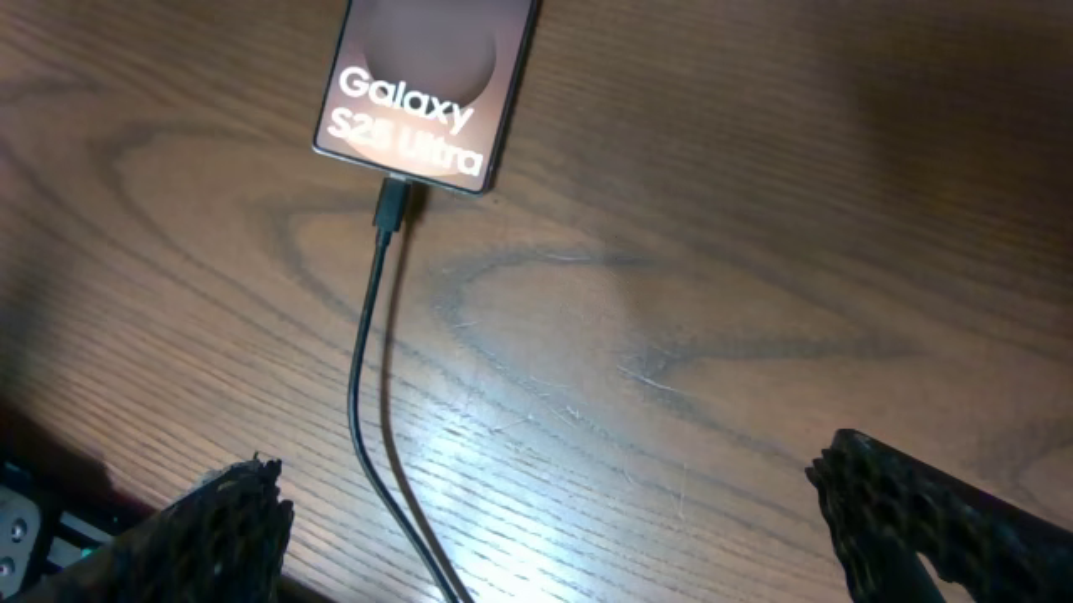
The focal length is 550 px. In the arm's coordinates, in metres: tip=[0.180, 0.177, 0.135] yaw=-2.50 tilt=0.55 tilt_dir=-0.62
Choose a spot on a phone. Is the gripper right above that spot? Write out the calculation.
Phone: pixel (430, 52)
Where the gripper would land: (592, 409)
Offset right in the picture ~ -0.073 m
Offset up in the picture ~ 0.163 m
Picture right, in the arm's axes = (cos(yaw), sin(yaw)) = (cos(-2.50), sin(-2.50)) = (-0.801, -0.598)
Picture up, in the arm's axes = (-sin(yaw), cos(yaw)) = (0.598, -0.801)
Move = offset right * picture right + offset up * picture up = -0.073 * (-0.801, -0.598) + 0.163 * (0.598, -0.801) = (0.156, -0.087) m
New position = tip + move = (0.180, 0.177) + (0.156, -0.087) = (0.336, 0.090) m
Length of the move = sqrt(0.156**2 + (-0.087)**2) = 0.179 m
Lined up (within 0.02 m)? 0.179 >= 0.02, so no
